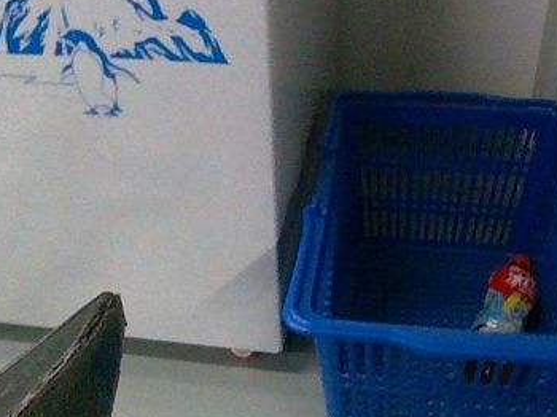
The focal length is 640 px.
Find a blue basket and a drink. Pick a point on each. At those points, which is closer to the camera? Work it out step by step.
Blue basket: pixel (452, 384), depth ≈ 60.0 cm
Drink: pixel (508, 293), depth ≈ 80.6 cm
Compare the depths: 60.0 < 80.6
Answer: blue basket
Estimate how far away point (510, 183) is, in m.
0.900
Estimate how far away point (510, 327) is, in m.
0.784
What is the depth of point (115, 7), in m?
0.550
